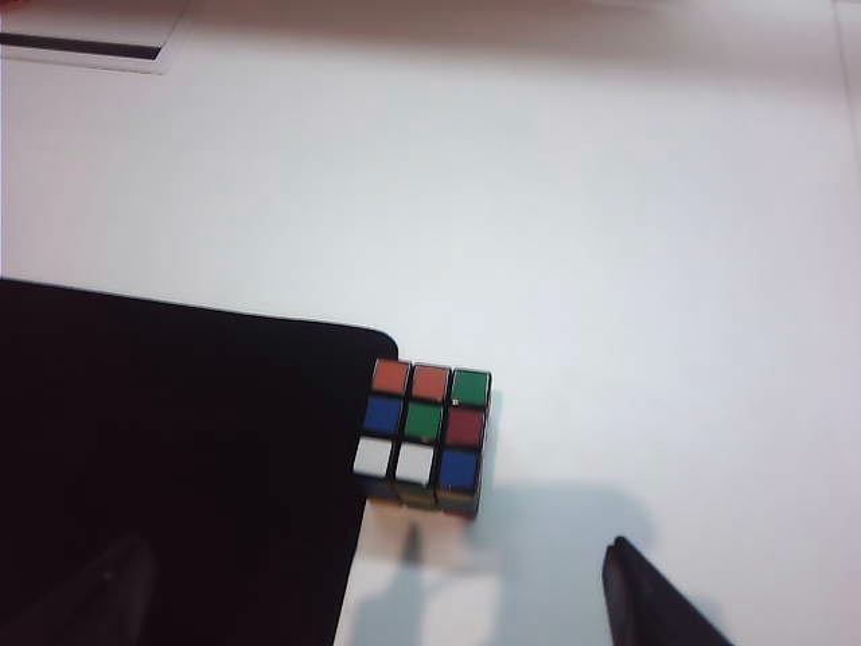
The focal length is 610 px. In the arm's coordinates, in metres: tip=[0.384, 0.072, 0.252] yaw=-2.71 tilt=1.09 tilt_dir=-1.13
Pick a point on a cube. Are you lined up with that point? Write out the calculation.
Cube: pixel (424, 434)
Going straight down, the gripper lands at: (433, 644)
Error right in the picture ≈ -0.004 m
Error up in the picture ≈ 0.079 m
Picture right, in the arm's axes = (cos(yaw), sin(yaw)) = (cos(-2.71), sin(-2.71)) = (-0.908, -0.418)
Picture up, in the arm's axes = (-sin(yaw), cos(yaw)) = (0.418, -0.908)
Move = error right · picture right + error up · picture up = -0.004 · (-0.908, -0.418) + 0.079 · (0.418, -0.908) = (0.037, -0.070) m
Goal = tip + move = (0.384, 0.072) + (0.037, -0.070) = (0.421, 0.002) m
Length of the move = √(0.037² + (-0.070)²) = 0.079 m
Lined up (within 0.02 m)? 0.079 ≥ 0.02, so no
